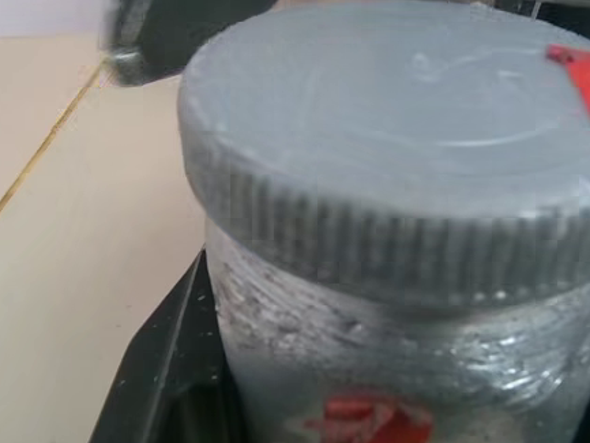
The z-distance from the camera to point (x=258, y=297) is 2.2 inches.
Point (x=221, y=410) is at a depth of 2.5 inches.
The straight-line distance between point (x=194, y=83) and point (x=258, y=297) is 0.9 inches.
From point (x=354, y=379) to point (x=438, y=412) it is 0.4 inches.
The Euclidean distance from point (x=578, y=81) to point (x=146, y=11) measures 2.0 inches.
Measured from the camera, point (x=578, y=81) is 2.2 inches away.
